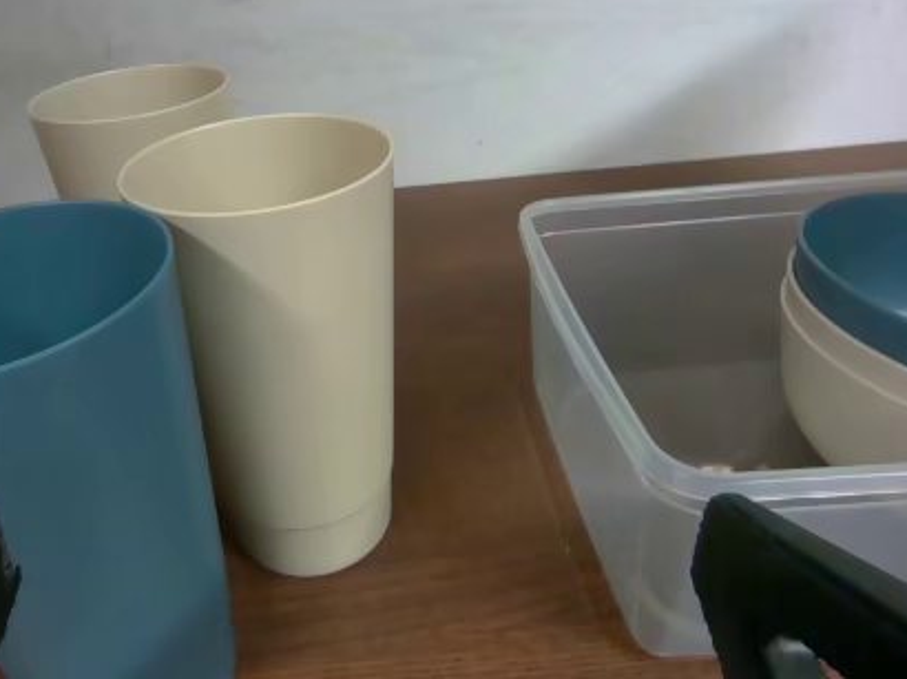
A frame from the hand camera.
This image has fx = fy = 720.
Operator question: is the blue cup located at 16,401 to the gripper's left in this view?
Yes
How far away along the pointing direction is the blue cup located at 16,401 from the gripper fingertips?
5.1 centimeters
